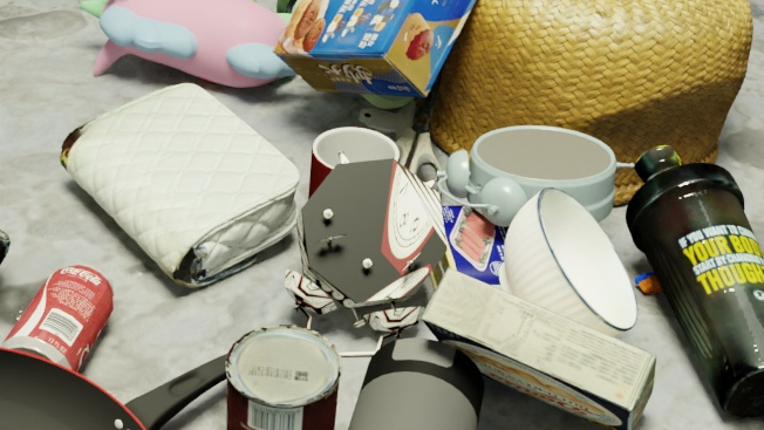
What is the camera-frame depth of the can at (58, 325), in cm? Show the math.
Opposite edges: (91, 268), (41, 356)
Actual size parallel to the image plane: about 7.3 cm
Size in the image = sqrt((91 - 41)^2 + (356 - 268)^2) = 101 px
Focal length: about 1080 px
Distance = focal length * actual size / size in the image = 1080 * 7.3 / 101 = 78.1 cm
